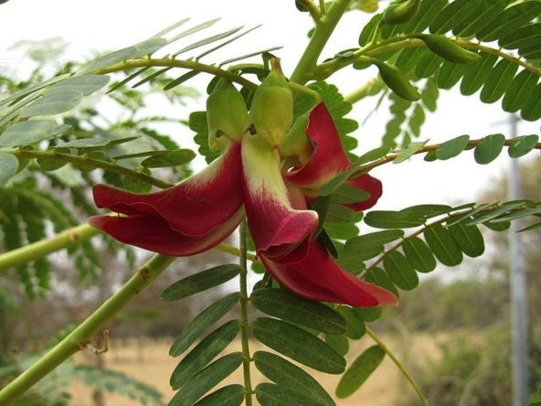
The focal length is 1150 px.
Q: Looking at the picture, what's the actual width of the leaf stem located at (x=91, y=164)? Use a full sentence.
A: The span of the leaf stem located at (x=91, y=164) from edge to edge is 0.3 cm.
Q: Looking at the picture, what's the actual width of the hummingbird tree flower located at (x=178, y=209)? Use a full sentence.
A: The span of the hummingbird tree flower located at (x=178, y=209) from edge to edge is 2.1 cm.
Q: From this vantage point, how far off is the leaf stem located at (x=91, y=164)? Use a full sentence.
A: The camera sees the leaf stem located at (x=91, y=164) at a depth of 37.7 cm.
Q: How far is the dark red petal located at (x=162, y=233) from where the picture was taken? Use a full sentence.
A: The dark red petal located at (x=162, y=233) is at a depth of 34.8 cm.
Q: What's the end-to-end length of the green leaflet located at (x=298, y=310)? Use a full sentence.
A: At full length, the green leaflet located at (x=298, y=310) measures close to 3.1 cm.
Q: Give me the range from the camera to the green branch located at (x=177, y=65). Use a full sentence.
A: Looking through the camera, the green branch located at (x=177, y=65) is about 37.5 cm away.
